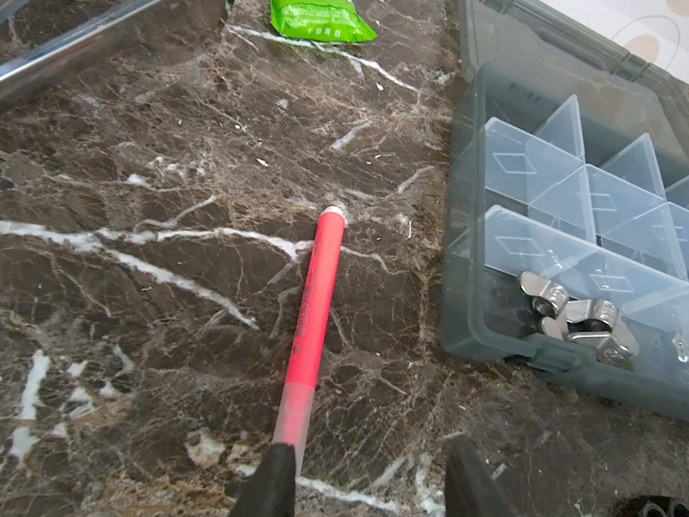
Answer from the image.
Measured in the wrist cam image, the small green packet's vertical distance from the end effector's aim line is 10.4 centimeters up.
The small green packet appears at a camera distance of 28.9 centimeters.
The small green packet lies to the gripper's left.
Counting only the direction the gripper points, the red pen is ahead of the jaw tips by 6.9 centimeters.
